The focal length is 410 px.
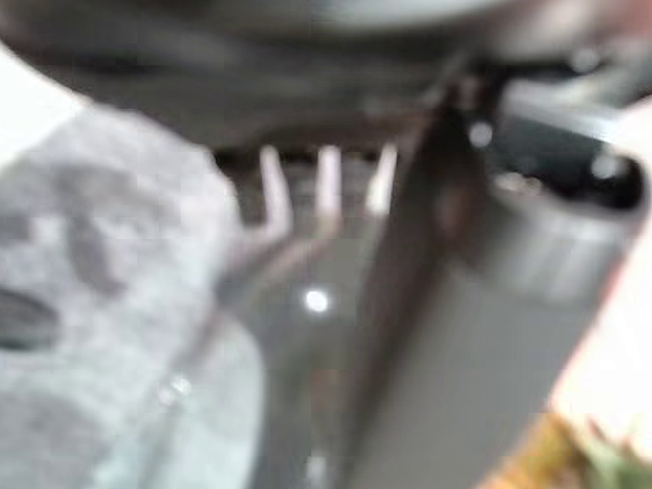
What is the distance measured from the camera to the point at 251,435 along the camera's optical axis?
0.247m

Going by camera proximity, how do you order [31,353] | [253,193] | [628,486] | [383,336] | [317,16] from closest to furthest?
[317,16], [383,336], [253,193], [628,486], [31,353]

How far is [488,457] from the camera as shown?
0.067 m

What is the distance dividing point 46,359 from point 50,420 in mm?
75

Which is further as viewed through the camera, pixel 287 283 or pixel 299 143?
pixel 287 283

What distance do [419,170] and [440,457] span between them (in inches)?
1.92

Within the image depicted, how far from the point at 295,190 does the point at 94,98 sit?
0.088 metres

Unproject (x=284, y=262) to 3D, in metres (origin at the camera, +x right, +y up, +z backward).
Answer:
(-0.029, -0.013, -0.289)

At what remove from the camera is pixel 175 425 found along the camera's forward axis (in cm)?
22.5

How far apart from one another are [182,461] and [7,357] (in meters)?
0.372

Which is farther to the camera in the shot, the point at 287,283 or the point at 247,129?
the point at 287,283

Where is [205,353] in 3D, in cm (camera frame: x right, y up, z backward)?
(-7.2, -6.6, -24.4)

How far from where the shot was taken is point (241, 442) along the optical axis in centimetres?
24.3

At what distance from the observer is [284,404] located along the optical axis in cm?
26.0

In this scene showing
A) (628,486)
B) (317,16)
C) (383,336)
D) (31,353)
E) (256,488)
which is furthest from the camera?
(31,353)

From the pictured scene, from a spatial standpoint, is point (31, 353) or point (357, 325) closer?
point (357, 325)

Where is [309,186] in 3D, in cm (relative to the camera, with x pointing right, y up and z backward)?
(-0.6, 1.9, -14.2)

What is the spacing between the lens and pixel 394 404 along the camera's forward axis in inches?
2.57

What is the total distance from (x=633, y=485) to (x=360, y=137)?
243mm

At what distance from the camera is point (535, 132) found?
0.050 meters

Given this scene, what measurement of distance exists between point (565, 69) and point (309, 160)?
0.275 feet

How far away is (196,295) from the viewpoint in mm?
577

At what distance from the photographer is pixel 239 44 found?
1.83 inches
